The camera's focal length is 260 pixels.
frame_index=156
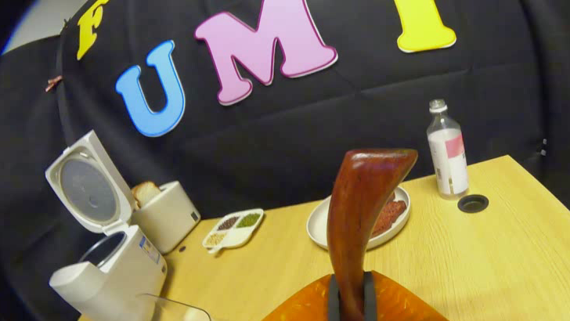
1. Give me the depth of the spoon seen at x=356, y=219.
About 9.2 centimeters.
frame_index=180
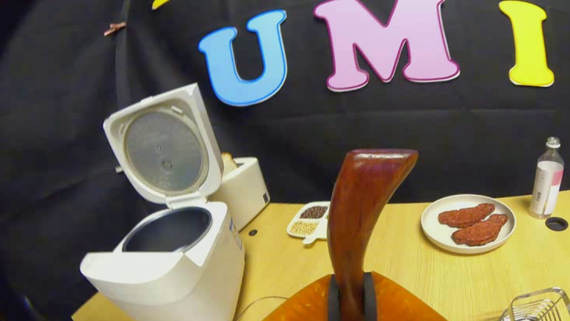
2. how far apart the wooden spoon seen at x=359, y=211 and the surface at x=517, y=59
About 70.2 centimeters.
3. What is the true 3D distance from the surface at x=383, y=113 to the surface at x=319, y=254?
About 43.0 centimeters.
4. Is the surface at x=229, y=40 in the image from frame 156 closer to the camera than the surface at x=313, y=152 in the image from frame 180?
Yes.
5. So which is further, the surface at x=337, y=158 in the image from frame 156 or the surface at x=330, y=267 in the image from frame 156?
The surface at x=337, y=158 in the image from frame 156.
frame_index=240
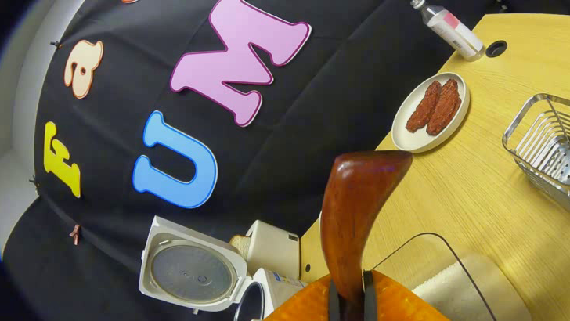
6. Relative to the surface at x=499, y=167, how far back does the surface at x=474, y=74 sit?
About 11.8 centimeters.
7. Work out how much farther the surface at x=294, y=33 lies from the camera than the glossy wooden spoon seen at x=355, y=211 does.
About 50.0 centimeters.
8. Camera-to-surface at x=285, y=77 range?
About 64.9 centimeters.
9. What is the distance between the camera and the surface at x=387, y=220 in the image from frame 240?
About 42.8 centimeters.
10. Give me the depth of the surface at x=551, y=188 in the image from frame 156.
About 41.9 centimeters.
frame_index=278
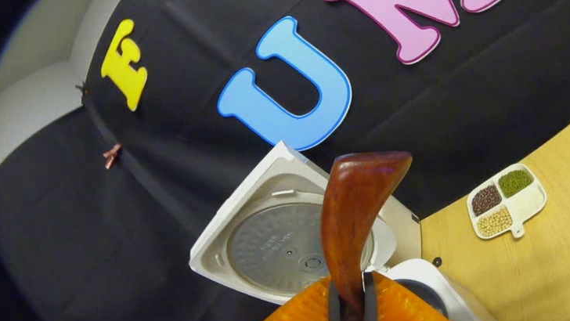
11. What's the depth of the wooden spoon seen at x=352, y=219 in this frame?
About 9.2 centimeters.
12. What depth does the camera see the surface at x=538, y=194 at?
About 26.0 centimeters.
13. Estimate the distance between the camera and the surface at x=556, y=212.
About 20.8 centimeters.
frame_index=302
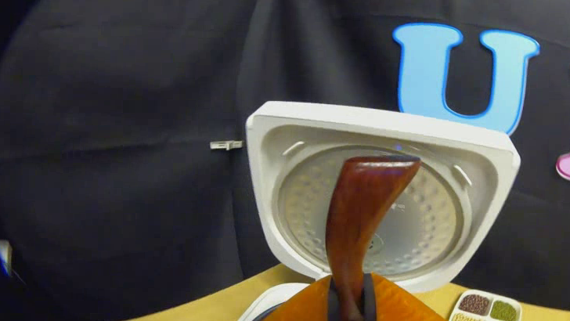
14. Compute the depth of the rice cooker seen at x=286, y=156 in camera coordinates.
About 20.6 centimeters.
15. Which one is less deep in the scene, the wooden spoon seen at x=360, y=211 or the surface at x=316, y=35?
The wooden spoon seen at x=360, y=211.
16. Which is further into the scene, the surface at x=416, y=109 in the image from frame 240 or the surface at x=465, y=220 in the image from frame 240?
The surface at x=416, y=109 in the image from frame 240.
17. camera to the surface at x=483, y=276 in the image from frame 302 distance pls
About 41.4 centimeters.
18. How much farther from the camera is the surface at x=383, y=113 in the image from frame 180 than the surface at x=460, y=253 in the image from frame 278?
25.2 centimeters.
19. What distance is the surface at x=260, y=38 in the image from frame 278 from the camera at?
About 54.2 centimeters.
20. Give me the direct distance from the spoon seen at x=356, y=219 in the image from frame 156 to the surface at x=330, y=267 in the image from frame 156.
About 31.5 centimeters.
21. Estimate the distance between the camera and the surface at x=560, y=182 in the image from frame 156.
About 37.3 centimeters.
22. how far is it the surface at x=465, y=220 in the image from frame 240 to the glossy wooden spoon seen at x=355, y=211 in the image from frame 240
About 27.7 centimeters.
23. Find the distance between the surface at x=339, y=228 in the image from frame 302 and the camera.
About 8.9 centimeters.
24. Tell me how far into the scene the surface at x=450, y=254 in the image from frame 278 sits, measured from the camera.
About 38.2 centimeters.
